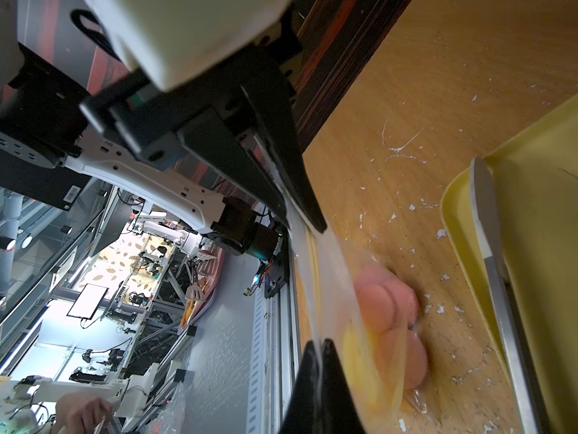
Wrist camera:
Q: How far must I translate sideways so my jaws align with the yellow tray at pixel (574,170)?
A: right by 0.177m
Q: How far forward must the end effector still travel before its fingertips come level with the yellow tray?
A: 0.100m
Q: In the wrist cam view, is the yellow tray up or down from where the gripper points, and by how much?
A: up by 0.039m
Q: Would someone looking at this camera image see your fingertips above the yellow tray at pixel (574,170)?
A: no
